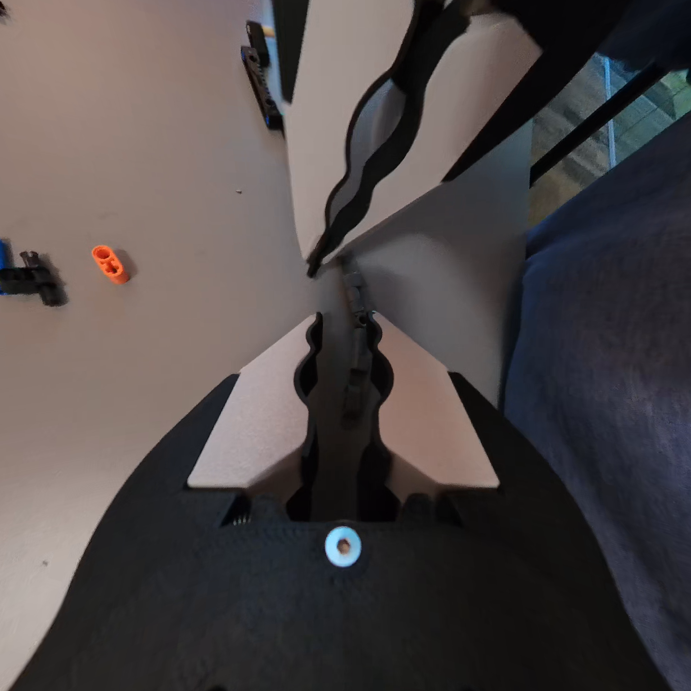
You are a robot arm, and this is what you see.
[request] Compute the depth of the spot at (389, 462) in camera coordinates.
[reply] 6.9 cm
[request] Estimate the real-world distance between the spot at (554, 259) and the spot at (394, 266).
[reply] 9.8 cm
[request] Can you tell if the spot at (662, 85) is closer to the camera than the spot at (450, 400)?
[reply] no
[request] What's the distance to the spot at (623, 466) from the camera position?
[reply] 12.5 cm
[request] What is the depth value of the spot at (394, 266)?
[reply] 18.6 cm
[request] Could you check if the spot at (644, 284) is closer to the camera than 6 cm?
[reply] no
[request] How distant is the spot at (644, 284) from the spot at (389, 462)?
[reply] 15.0 cm
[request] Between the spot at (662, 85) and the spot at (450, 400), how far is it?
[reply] 402.6 cm
